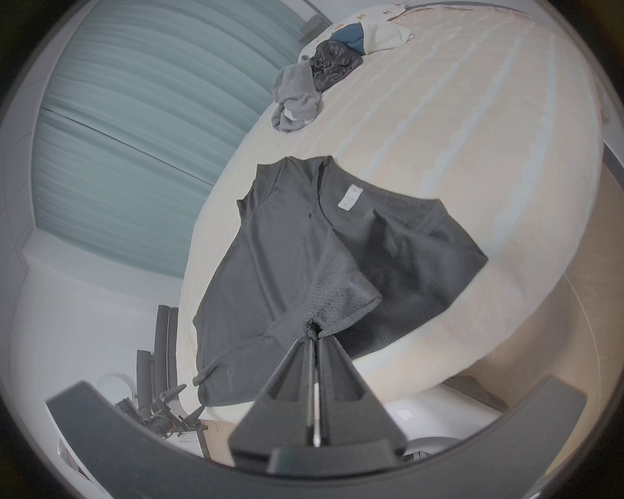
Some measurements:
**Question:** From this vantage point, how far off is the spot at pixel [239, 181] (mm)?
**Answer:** approx. 594 mm

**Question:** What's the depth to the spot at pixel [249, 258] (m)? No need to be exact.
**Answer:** approx. 0.32 m

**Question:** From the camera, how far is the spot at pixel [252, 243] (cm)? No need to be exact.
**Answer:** approx. 31 cm

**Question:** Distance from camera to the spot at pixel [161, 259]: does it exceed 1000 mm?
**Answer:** yep

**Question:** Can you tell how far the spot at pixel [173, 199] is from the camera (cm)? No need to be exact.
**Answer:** approx. 137 cm

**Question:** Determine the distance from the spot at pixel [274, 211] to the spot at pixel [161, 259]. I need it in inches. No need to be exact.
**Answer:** approx. 95 in

